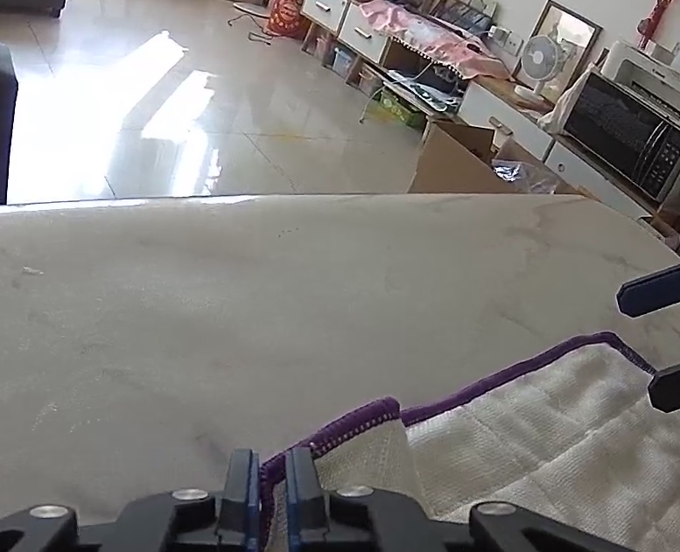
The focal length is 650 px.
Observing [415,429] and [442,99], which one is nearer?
[415,429]

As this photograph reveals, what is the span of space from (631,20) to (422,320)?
2509mm

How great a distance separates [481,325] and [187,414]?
0.519ft

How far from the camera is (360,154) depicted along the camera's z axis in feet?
8.289

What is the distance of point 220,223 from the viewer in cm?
29.3

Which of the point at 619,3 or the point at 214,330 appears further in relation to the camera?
the point at 619,3

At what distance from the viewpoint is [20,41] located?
93.37 inches

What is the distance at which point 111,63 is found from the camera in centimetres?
248.1

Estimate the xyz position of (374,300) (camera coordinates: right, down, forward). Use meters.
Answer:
(0.015, 0.011, 0.288)

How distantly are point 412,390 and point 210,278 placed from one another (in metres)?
0.091

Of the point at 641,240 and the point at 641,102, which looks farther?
the point at 641,102

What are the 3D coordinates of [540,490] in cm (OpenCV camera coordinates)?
(7.7, 7.9, 22.7)

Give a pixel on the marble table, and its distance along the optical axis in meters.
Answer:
[26, 337], 0.197 meters

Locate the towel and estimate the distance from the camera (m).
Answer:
[569,450], 0.251 m

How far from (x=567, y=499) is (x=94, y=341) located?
0.183m

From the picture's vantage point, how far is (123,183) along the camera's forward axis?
1757 millimetres

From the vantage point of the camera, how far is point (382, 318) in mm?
280

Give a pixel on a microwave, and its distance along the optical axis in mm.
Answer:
[630,136], 2001 mm

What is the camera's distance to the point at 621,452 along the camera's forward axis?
0.261 metres

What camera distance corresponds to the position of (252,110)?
2.517 m
